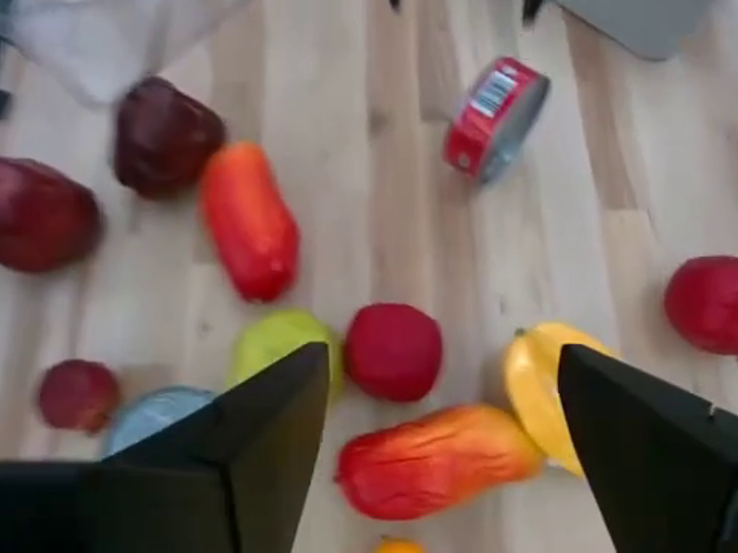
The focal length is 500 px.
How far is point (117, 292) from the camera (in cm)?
36.5
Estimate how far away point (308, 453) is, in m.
0.091
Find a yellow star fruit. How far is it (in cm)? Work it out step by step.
Position in the image: (538, 389)
Endpoints: (534, 443), (566, 325)
Size in pixels = √((566 − 534)² + (443 − 325)²) = 122 px
Actual size ≈ 7.3 cm
Depth = focal length × actual size ÷ size in pixels = 500 × 7.3 ÷ 122 = 29.9 cm
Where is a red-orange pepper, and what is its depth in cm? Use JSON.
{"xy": [435, 455], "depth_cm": 28.0}
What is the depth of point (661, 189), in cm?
38.9
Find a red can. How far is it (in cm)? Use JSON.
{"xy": [497, 111], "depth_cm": 31.3}
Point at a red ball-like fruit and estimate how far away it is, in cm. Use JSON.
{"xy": [392, 352], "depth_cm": 29.2}
